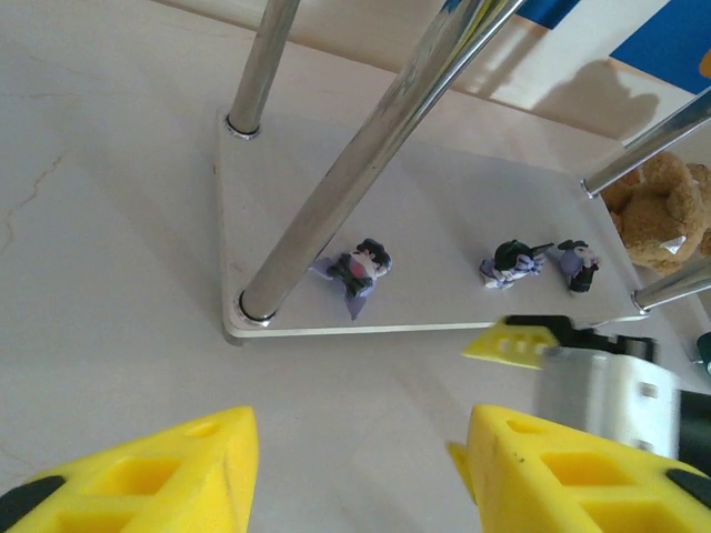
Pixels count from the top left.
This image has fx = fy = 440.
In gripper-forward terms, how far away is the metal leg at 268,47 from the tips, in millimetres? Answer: Approx. 279 mm.
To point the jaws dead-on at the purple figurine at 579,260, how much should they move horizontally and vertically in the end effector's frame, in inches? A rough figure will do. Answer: Move 9 in to the right and 5 in down.
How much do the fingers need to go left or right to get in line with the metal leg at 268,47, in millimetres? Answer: 67 mm to the left, roughly.
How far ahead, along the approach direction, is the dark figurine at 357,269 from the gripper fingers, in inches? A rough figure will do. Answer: It's 8 in.
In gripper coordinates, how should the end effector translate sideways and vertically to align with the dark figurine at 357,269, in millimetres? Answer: The alignment correction needed for the dark figurine at 357,269 in the end effector's frame is 2 mm to the left and 66 mm down.
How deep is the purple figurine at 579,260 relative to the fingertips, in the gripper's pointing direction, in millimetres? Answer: 338 mm.
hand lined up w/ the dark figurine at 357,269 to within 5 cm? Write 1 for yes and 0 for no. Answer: 0
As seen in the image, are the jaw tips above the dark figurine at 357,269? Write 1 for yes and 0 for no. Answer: 0.
